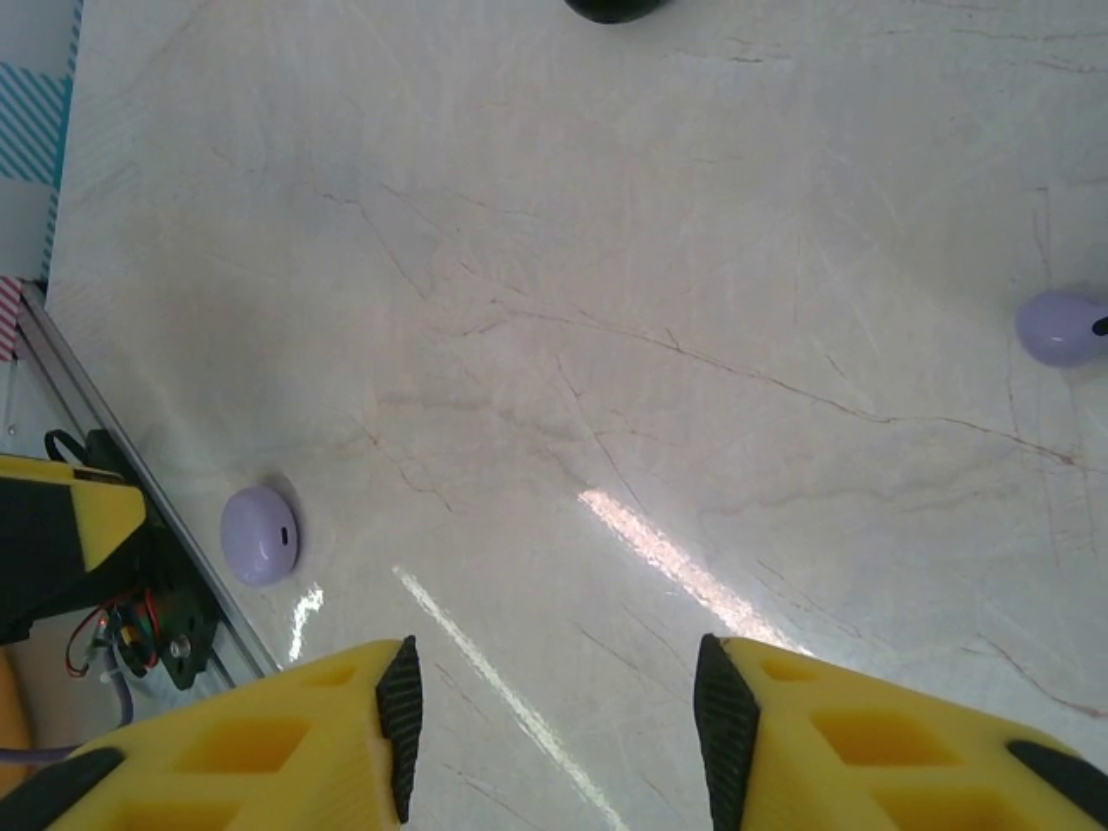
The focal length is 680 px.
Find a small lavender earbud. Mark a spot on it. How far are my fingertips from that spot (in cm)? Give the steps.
Where the fingertips would meet: pixel (556, 674), depth ≈ 9.3 cm
Small lavender earbud: pixel (1060, 324), depth ≈ 13.4 cm
Forward = object depth - fingertip depth = 13.4 - 9.3 = 4.1 cm
Right of the fingertips ≈ 10.1 cm
Down from the fingertips ≈ -5.4 cm
Distance = √(forward² + right² + down²) = √(4.1² + 10.1² + (-5.4)²) = 12.2 cm
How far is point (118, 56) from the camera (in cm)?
44.3
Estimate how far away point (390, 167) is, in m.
0.28
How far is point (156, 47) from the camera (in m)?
0.41
